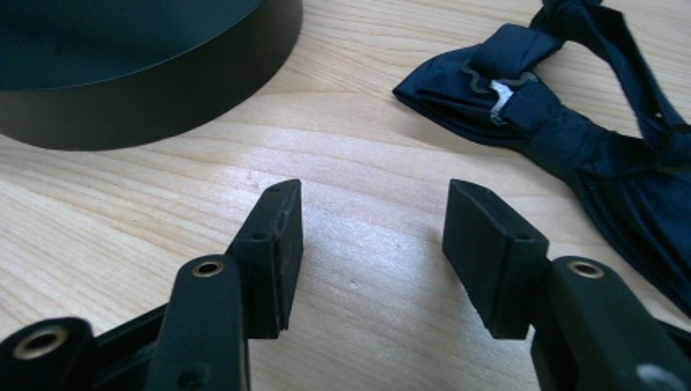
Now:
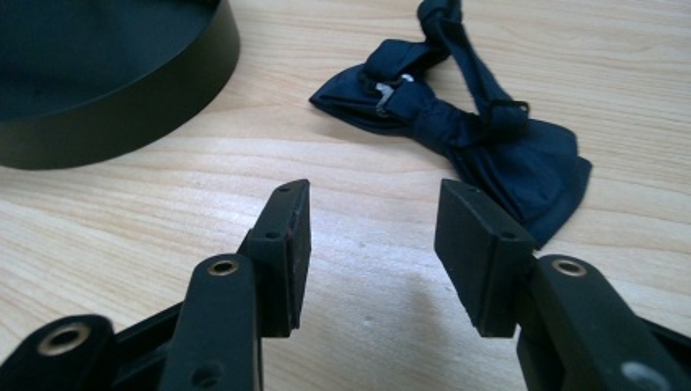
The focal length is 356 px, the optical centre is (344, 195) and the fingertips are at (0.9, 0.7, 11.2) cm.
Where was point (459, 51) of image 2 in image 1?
[615, 52]
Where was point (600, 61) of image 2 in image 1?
out of view
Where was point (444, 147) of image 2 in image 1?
[571, 171]
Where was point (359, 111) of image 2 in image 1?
[461, 113]
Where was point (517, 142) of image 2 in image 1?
[676, 177]
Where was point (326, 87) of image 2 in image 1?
[415, 76]
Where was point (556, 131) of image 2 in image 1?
out of view
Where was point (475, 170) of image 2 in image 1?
[617, 207]
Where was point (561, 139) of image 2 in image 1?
out of view
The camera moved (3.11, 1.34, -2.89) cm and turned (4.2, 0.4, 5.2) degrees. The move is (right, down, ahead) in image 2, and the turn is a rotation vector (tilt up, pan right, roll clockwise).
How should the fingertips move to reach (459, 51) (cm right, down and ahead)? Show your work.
Same point in image 1: (615, 52)
Lens distortion: small
With the camera's turn undone = (615, 52) rotated by (-4.2, -0.4, -5.2) degrees = (591, 59)
Disparity in x = 591 - 459 = 132 px
Pixels from centre = 591 - 344 = 247 px
Depth = (focal length * move right - pixels from centre * move ahead) / disparity = (356 * 3.11 - 247 * (-2.89)) / 132 = (1107.16 - (-713.83)) / 132 = 1820.99 / 132 = 13.8 cm
Right of the camera = (x - centre x) * depth / focal length = (459 - 344) * 13.8 / 356 = 4.5 cm
Down from the camera = (y - centre y) * depth / focal length = (51 - 195) * 13.8 / 356 = -5.6 cm
Offset = (right, down, depth) - fingertips = (4.5, -5.6, 13.8) - (0.9, 0.7, 11.2) = (3.6, -6.3, 2.6) cm
Between the fingers? no
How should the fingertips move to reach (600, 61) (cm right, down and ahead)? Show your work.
Same point in image 1: out of view, so can't triangulate
Estimated depth: about 18.3 cm
Right of the camera: about 13.3 cm
Down from the camera: about -7.0 cm
Offset = (right, down, depth) - fingertips = (13.3, -7.0, 18.3) - (0.9, 0.7, 11.2) = (12.4, -7.7, 7.1) cm
Between the fingers? no
